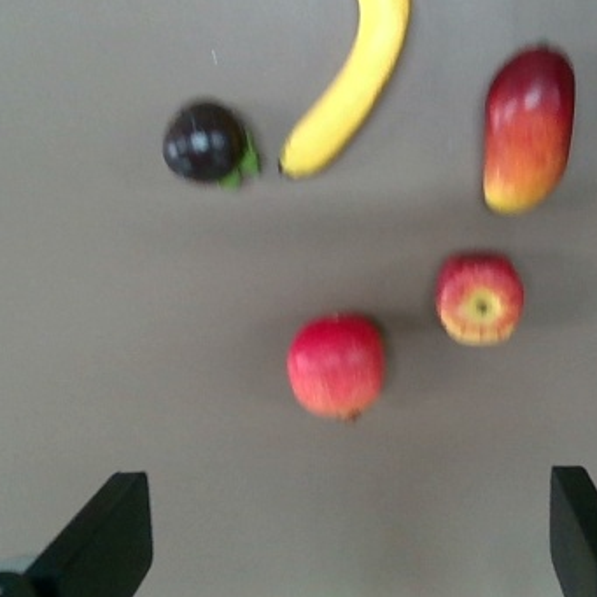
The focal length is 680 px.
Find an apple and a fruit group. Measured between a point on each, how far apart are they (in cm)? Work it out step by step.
Apple: at (480, 291), depth ≈ 49.8 cm
Fruit group: at (529, 102), depth ≈ 46.5 cm
Difference across the image ≈ 13.6 cm
Depth difference = 49.8 - 46.5 = 3.3 cm
Distance = sqrt(difference across the image^2 + depth difference^2) = sqrt(13.6^2 + 3.3^2) = 14.0 cm
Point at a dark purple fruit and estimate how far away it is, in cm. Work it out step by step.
Position in the image: (203, 146)
Edge pixels: (193, 178), (218, 104)
Span in pixels = sqrt((218 - 193)^2 + (178 - 104)^2) = 78 px
Actual span ≈ 5.7 cm
Depth = focal length * actual span / span in pixels = 680 * 5.7 / 78 = 49.7 cm
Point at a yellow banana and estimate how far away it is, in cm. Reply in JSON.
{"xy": [324, 132], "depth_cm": 49.3}
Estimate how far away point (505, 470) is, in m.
0.601
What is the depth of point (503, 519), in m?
0.613
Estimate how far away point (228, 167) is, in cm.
49.3
